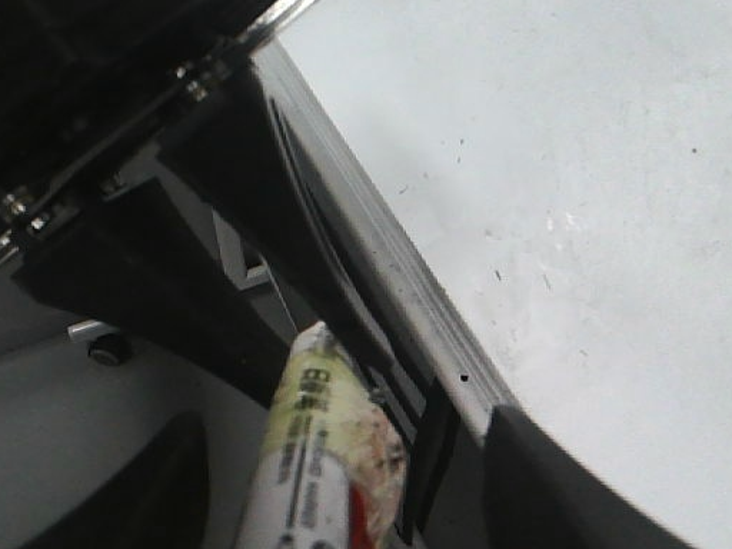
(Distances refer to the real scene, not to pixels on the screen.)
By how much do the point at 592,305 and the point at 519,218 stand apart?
0.142 feet

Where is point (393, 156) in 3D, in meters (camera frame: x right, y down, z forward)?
(0.012, -0.051, 0.302)

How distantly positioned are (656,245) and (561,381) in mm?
53

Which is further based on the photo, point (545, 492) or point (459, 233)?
point (459, 233)

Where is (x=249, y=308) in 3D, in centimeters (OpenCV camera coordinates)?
(-2.8, 0.8, 16.6)

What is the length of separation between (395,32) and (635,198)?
143 mm

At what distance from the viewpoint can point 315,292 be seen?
14.8cm

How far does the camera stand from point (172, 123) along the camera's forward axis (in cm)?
13.0

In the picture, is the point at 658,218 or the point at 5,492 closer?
the point at 658,218

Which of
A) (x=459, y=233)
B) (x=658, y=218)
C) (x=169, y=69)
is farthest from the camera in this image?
(x=459, y=233)

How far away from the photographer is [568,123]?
0.822ft

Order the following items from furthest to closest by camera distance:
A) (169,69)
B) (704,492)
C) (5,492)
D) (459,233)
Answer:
(5,492)
(459,233)
(704,492)
(169,69)

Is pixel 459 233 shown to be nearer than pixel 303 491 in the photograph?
No

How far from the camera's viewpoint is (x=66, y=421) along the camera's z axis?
1.280 metres

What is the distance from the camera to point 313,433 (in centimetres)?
11.2

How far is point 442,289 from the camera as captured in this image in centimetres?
27.1

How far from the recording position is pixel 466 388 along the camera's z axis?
251mm

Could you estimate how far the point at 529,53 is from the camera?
0.879 feet

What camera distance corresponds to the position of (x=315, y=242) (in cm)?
14.4

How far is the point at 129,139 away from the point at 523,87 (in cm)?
17.4

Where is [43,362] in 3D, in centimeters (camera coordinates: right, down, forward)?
(-63.3, 17.3, 137.4)

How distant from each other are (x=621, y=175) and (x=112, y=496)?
0.198 m

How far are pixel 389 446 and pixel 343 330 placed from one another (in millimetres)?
34
